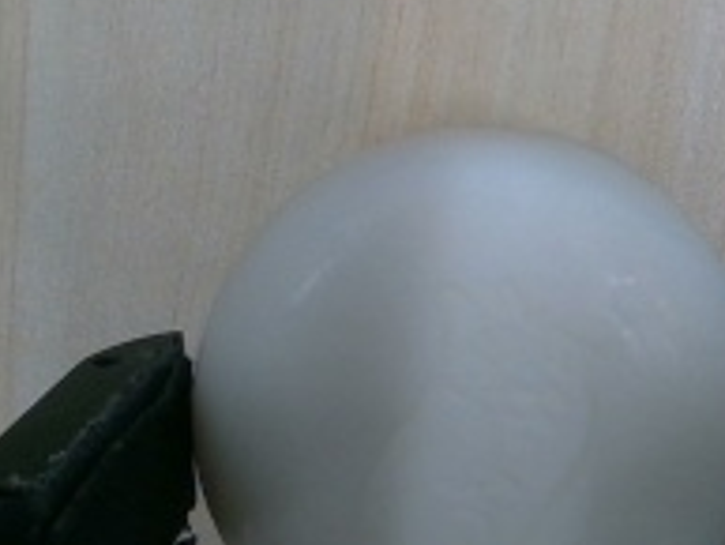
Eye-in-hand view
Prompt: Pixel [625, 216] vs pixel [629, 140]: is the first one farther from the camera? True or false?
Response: False

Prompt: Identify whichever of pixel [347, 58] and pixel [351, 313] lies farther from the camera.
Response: Pixel [347, 58]

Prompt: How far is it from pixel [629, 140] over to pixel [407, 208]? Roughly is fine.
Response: Approx. 6cm

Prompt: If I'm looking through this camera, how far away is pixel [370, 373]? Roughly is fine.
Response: Approx. 8cm

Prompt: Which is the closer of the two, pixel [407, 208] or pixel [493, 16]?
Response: Pixel [407, 208]

